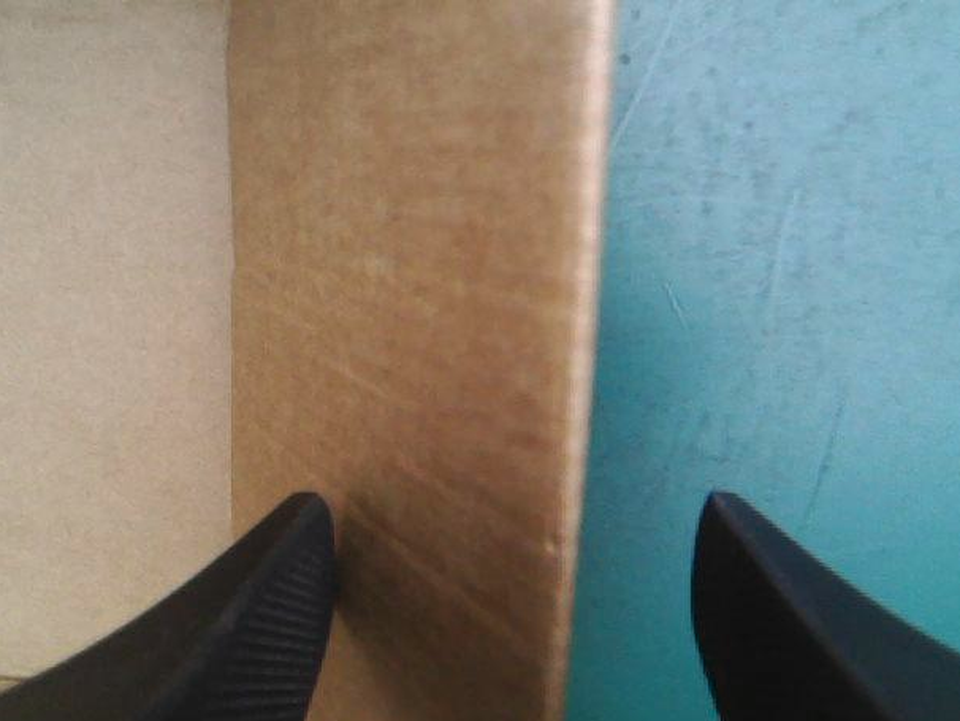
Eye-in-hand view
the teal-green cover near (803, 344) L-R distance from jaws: 7.1 centimeters to the right
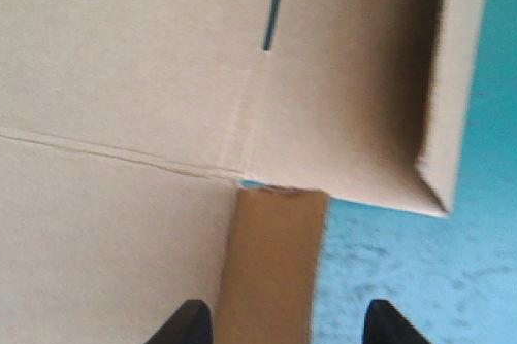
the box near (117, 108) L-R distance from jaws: 6.8 centimeters to the left
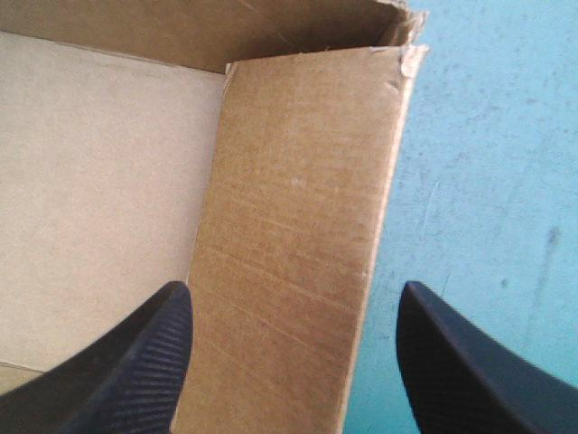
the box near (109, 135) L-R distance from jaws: 9.9 centimeters to the left
